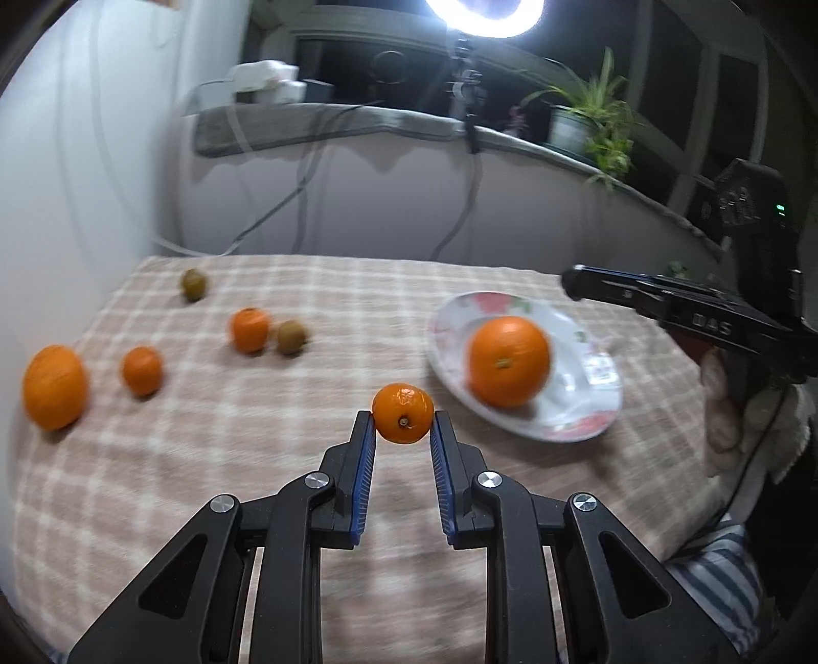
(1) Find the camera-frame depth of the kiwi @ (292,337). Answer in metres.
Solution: Roughly 0.236 metres.
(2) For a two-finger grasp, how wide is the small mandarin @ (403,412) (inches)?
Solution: It measures about 0.9 inches.
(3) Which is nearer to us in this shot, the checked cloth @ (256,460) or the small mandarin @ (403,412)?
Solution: The small mandarin is nearer.
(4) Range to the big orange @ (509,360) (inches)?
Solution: Looks like 7.2 inches.
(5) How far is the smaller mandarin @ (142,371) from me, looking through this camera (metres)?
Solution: Its depth is about 0.170 metres.
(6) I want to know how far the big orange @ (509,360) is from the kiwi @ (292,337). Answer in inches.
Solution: Close to 6.3 inches.
